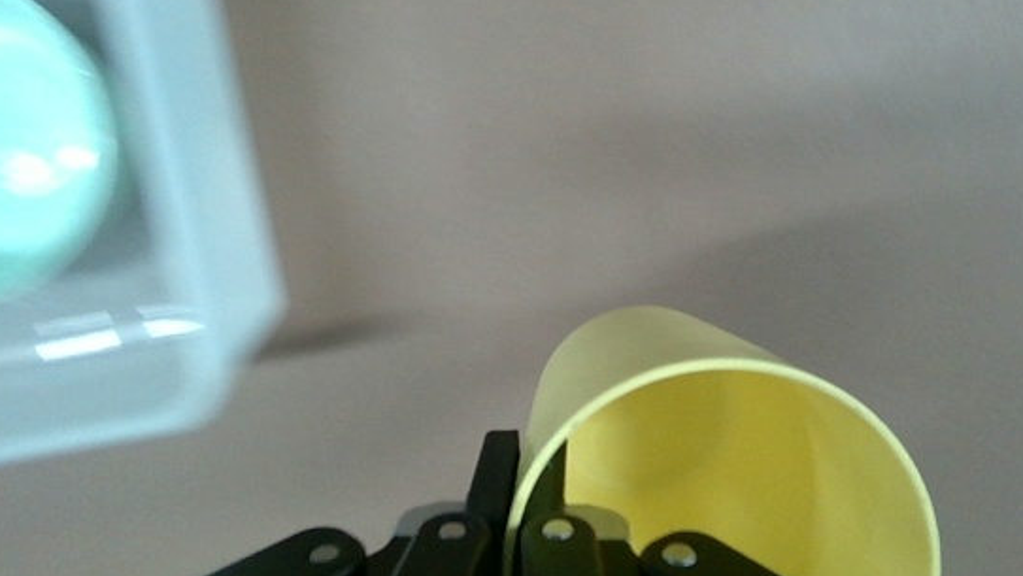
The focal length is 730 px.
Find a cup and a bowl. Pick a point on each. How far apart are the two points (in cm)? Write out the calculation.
Cup: pixel (733, 465), depth ≈ 21.3 cm
Bowl: pixel (23, 136), depth ≈ 29.2 cm
Difference across the image ≈ 28.8 cm
Depth difference = 29.2 - 21.3 = 7.9 cm
Distance = √(difference across the image² + depth difference²) = √(28.8² + 7.9²) = 29.9 cm
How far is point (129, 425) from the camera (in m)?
0.22
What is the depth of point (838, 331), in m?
0.33
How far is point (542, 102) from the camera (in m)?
0.31
